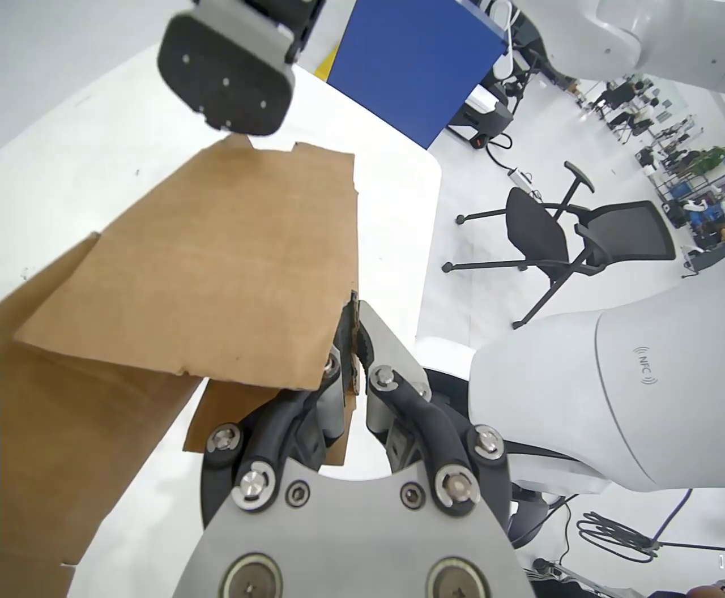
Work out how far the spot at <416, 49> is from the camera's viewpoint. -> 111.0 cm
Give me the depth of the spot at <295, 441>. -> 7.4 cm
how far between the spot at <413, 443> and the spot at <479, 241> -> 197.7 cm
What distance separates the spot at <213, 35> from the spot at <221, 59>? -> 0.8 cm
Need depth of the spot at <213, 35> from the camera. -> 10.4 cm
Compute the depth of the spot at <413, 443> in camera coordinates. -> 7.4 cm
Tell me the distance from the camera to the spot at <221, 59>. -> 11.0 cm
